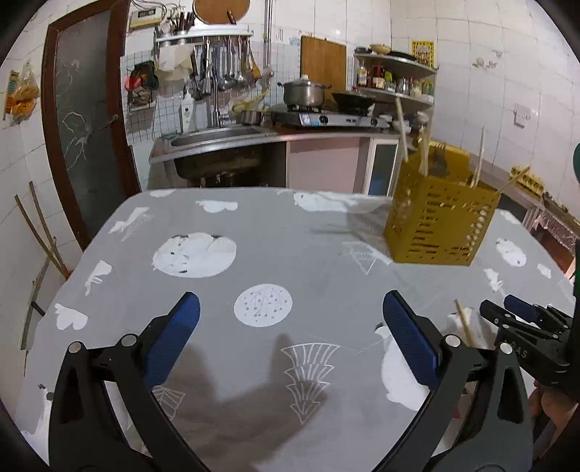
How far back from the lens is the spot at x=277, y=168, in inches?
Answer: 44.8 inches.
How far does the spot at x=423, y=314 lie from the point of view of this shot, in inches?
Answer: 8.4 inches, roughly.
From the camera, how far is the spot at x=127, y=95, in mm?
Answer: 870 millimeters.
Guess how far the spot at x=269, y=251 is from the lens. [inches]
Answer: The spot at x=269, y=251 sits about 11.7 inches away.
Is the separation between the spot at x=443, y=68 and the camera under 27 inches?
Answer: no
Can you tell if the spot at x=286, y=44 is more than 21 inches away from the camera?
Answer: yes
